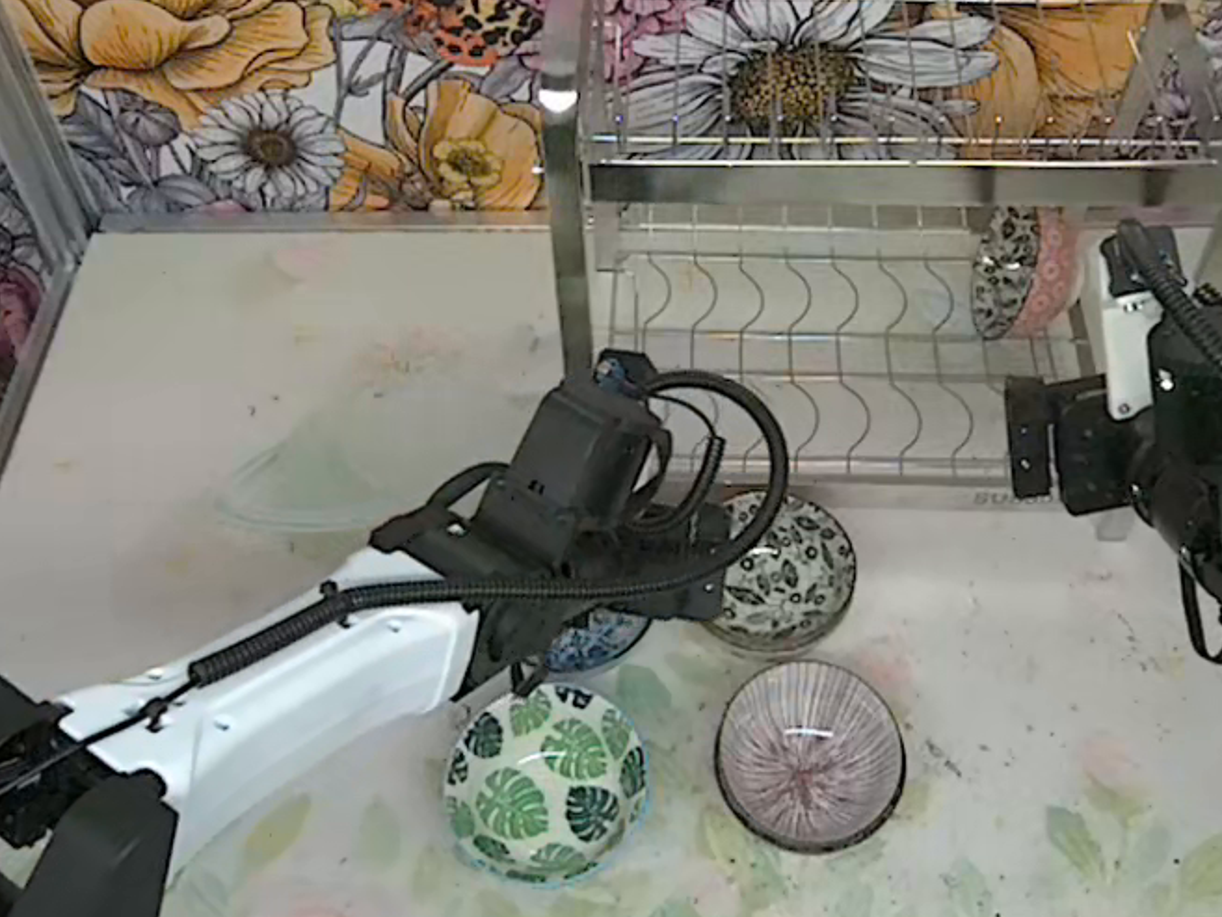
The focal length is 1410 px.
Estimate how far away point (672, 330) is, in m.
1.110
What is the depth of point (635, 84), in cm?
115.7
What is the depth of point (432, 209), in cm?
126.3
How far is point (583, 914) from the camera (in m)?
0.858
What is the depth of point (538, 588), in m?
0.648
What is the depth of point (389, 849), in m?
0.883
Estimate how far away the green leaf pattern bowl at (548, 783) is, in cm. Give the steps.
True size ≈ 12.5 cm
Edges: (445, 783), (651, 783)
Size in the image = 651 - 445 = 206 px
Depth = focal length * true size / size in the image = 1410 * 12.5 / 206 = 85.6 cm
